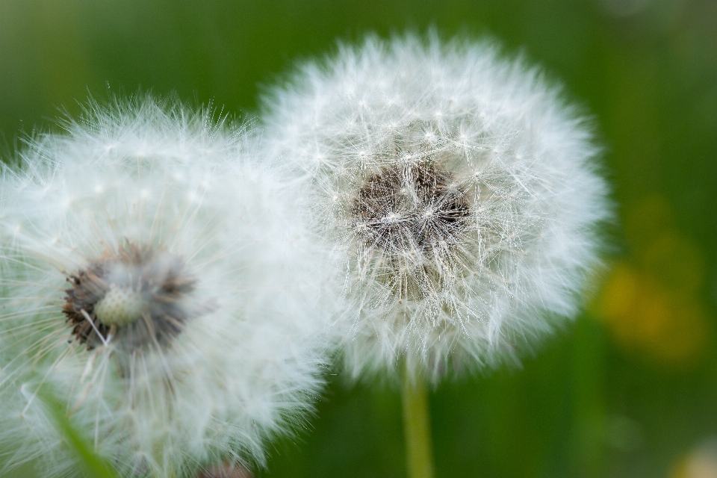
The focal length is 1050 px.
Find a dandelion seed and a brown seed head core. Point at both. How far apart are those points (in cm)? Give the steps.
Dandelion seed: pixel (442, 199), depth ≈ 13.5 cm
Brown seed head core: pixel (130, 299), depth ≈ 11.7 cm
Offset across the image ≈ 3.8 cm
Depth offset = 13.5 - 11.7 = 1.8 cm
Straight-line distance = sqrt(offset across the image^2 + depth offset^2) = sqrt(3.8^2 + 1.8^2) = 4.2 cm
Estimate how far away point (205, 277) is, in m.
0.124
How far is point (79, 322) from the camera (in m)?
0.120
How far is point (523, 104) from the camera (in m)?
0.144
